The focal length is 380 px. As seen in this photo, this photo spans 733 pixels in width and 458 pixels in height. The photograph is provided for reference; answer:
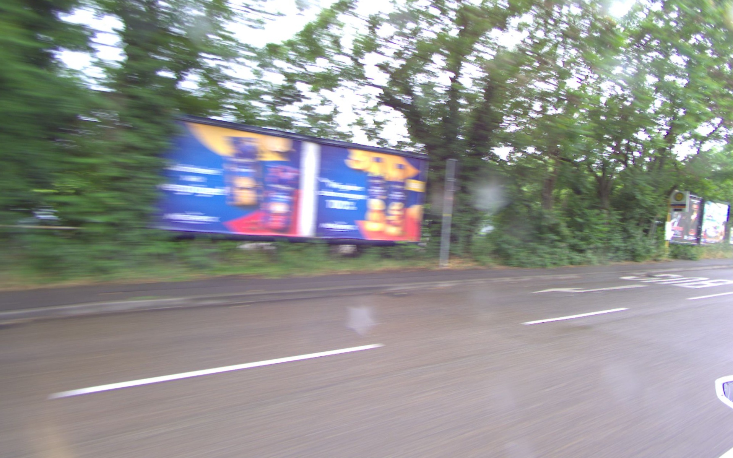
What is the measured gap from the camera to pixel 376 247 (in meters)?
11.7

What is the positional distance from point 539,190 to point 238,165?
11564 millimetres

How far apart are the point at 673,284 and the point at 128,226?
14.6 metres

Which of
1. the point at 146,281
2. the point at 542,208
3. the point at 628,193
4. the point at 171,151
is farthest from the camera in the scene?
the point at 628,193

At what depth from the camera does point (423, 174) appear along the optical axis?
11.6 metres

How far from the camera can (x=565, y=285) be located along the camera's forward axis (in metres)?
10.4

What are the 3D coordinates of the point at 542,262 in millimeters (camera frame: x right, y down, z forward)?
(6259, 1144, 13307)

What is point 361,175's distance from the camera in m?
11.2

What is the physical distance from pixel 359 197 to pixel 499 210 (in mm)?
6411

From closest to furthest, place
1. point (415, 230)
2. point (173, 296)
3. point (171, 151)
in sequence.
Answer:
1. point (173, 296)
2. point (171, 151)
3. point (415, 230)

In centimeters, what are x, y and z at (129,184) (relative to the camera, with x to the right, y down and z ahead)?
(-496, -90, 792)

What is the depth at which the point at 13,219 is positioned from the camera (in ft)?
23.7

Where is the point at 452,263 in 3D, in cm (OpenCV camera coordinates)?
(268, 104, 1173)

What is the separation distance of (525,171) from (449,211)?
9.48ft

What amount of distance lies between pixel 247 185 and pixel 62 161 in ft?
12.2

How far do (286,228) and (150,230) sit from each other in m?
3.23

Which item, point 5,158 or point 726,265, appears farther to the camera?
point 726,265

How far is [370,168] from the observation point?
37.1 feet

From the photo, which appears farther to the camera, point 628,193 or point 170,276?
point 628,193

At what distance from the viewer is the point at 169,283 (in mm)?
7244

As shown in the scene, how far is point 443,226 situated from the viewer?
11.5 metres

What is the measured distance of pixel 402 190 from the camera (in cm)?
1183

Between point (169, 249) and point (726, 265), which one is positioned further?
point (726, 265)
